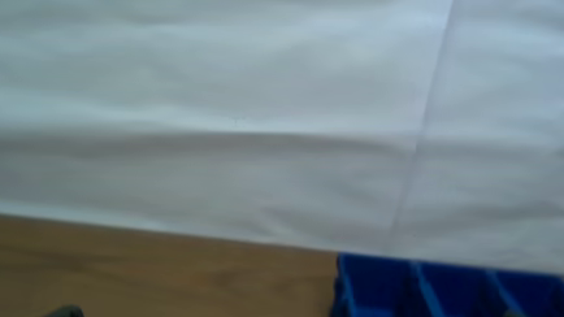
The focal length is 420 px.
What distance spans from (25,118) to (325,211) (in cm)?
45.1

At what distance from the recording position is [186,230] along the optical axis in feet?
2.14

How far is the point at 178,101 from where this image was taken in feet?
1.92

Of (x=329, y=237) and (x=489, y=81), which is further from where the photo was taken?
(x=329, y=237)

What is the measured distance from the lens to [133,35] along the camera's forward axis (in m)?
0.56

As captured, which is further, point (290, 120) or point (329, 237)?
point (329, 237)

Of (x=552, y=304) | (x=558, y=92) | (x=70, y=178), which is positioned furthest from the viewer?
(x=70, y=178)

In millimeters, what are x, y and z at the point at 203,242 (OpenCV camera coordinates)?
(-121, 129, 640)

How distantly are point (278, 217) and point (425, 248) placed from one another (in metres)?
0.24

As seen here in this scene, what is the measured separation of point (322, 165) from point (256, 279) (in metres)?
0.19

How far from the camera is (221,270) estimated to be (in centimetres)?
58.3

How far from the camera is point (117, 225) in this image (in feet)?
2.13

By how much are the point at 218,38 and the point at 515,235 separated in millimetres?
535

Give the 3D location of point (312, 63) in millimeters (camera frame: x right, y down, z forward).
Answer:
(41, -126, 565)

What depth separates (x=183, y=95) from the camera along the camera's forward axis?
1.910 ft

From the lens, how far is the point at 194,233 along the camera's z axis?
0.66m

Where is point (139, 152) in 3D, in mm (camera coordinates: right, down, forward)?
(-205, -8, 609)

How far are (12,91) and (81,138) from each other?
0.11 m

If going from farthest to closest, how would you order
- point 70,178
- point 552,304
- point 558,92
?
point 70,178, point 558,92, point 552,304

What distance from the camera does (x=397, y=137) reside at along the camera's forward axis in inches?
23.47

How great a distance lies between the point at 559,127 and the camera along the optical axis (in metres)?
0.59

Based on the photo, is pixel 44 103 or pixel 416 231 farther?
pixel 416 231

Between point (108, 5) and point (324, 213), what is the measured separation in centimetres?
41.0
